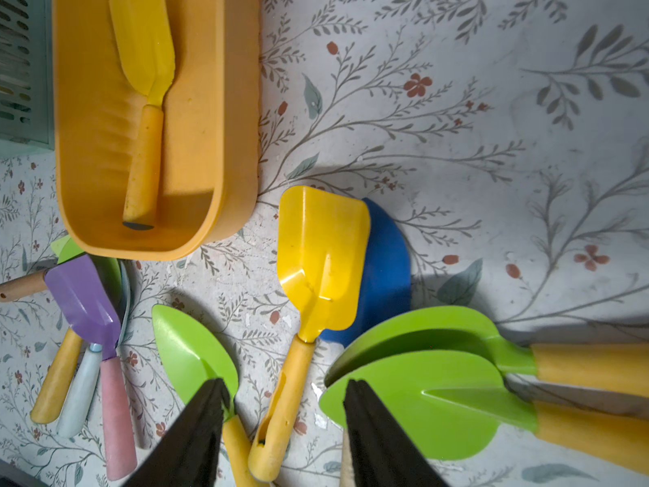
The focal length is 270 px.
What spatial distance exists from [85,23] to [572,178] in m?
0.38

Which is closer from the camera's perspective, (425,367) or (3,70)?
(425,367)

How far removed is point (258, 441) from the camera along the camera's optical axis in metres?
0.20

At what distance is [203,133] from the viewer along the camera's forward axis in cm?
22.7

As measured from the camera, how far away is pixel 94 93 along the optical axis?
21.4 centimetres

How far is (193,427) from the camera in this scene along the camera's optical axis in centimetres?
6.6

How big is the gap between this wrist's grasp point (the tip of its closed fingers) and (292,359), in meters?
0.11

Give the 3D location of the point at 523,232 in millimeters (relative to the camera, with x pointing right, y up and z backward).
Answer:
(112, 6, -175)

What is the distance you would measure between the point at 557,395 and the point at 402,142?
161mm

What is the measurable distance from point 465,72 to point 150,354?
0.35m

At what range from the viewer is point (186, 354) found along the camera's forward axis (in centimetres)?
23.8

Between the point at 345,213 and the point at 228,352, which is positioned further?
the point at 228,352

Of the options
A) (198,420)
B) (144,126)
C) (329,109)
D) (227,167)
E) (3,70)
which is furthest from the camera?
(3,70)

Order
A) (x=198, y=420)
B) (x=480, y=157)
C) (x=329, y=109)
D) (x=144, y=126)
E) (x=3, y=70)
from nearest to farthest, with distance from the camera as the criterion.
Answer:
(x=198, y=420)
(x=480, y=157)
(x=329, y=109)
(x=144, y=126)
(x=3, y=70)

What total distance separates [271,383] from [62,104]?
0.901ft

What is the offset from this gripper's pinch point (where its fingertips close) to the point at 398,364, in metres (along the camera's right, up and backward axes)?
(0.054, -0.016, -0.071)

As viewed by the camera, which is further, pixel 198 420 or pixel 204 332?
pixel 204 332

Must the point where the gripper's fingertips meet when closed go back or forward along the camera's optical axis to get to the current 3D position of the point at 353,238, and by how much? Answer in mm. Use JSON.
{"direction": "forward", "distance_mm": 78}

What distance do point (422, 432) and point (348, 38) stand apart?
0.806 feet

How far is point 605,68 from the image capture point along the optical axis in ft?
0.53

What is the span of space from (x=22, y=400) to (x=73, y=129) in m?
0.40

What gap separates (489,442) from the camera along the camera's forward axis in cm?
17.9

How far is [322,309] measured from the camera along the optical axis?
0.653ft

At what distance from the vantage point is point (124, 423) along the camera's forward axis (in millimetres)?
252

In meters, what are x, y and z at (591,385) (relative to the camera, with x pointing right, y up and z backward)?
(0.127, -0.064, -0.153)

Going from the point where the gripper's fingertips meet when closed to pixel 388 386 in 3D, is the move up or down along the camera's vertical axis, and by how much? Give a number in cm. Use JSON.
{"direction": "down", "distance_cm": 3.1}

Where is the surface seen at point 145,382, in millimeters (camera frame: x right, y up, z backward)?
(-188, -136, -266)
